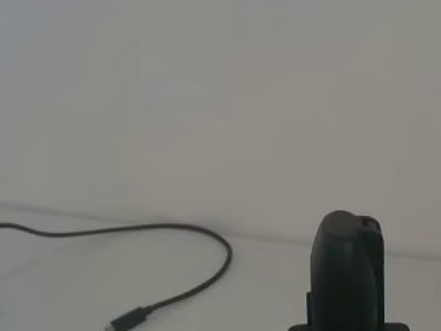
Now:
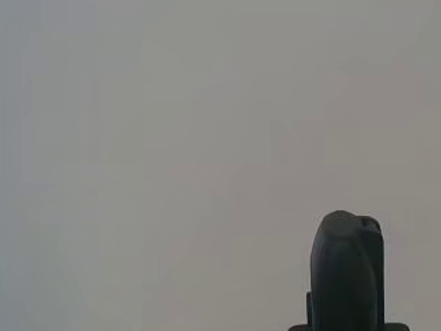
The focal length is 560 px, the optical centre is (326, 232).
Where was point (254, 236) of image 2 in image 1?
[89, 54]
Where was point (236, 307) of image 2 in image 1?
[64, 136]
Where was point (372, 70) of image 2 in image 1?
out of view
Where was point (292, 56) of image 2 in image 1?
out of view
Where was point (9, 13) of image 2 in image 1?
out of view
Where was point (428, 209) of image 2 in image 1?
[287, 44]
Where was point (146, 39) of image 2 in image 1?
out of view
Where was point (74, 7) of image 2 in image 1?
out of view
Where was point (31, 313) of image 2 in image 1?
out of view
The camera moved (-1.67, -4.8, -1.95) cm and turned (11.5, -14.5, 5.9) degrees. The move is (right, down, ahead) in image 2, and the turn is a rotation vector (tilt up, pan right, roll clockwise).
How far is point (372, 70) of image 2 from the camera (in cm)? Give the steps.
In image 1: out of view, so can't triangulate
Estimated depth: about 53.7 cm
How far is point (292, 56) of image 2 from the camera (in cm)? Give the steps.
In image 1: out of view, so can't triangulate
Estimated depth: about 56.2 cm
